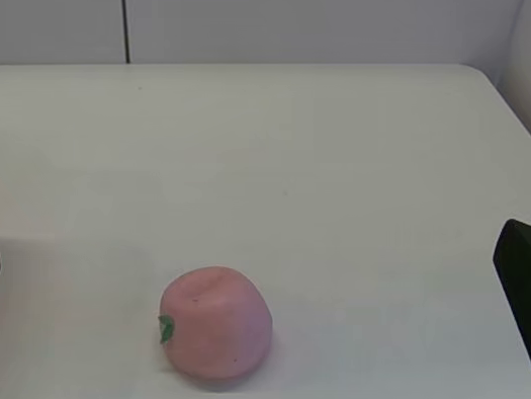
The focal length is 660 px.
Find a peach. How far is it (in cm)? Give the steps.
Position in the image: (217, 325)
Edge pixels: (215, 266), (215, 380)
Apparent size = 380 - 266 = 114 px
Actual size ≈ 5.9 cm
Distance from the camera = focal length * actual size / apparent size = 660 * 5.9 / 114 = 34.2 cm
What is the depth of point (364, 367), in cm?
35.7
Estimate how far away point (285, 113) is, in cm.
59.4
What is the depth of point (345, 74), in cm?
65.7
